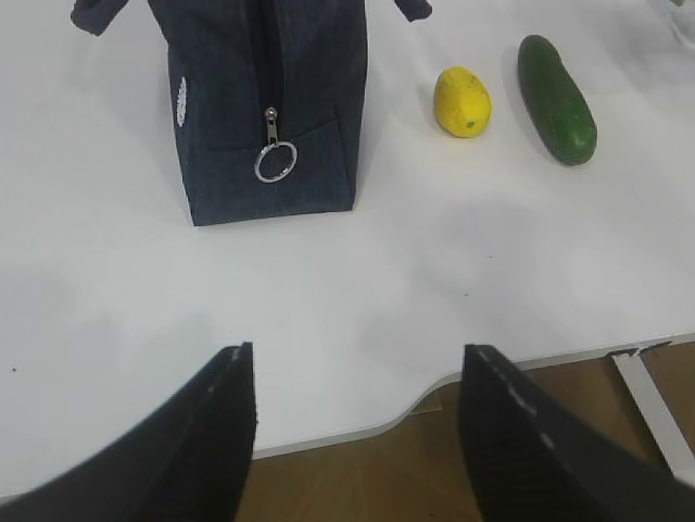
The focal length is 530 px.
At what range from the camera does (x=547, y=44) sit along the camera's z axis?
0.542 meters

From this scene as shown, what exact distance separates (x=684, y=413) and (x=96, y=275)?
3.681ft

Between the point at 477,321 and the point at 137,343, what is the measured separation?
0.241 metres

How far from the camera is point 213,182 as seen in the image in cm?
39.8

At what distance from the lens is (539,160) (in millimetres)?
493

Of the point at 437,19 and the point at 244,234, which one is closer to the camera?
the point at 244,234

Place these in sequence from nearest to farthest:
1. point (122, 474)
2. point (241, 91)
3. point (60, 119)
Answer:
point (122, 474)
point (241, 91)
point (60, 119)

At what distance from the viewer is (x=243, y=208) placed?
1.375 ft

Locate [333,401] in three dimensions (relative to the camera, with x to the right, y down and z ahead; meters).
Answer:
(-0.009, 0.105, 0.354)

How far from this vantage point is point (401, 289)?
0.405 metres

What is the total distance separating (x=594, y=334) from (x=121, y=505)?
389 millimetres

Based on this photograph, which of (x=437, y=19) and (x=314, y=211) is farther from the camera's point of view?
(x=437, y=19)

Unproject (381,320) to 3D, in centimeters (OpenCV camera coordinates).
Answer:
(2.5, 5.6, 38.9)

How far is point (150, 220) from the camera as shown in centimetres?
42.8

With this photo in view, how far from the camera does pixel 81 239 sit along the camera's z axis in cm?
41.3

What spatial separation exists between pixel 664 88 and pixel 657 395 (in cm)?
73.3

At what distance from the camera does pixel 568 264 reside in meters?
0.425

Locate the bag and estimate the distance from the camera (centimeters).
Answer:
[265,98], 34.9 centimeters
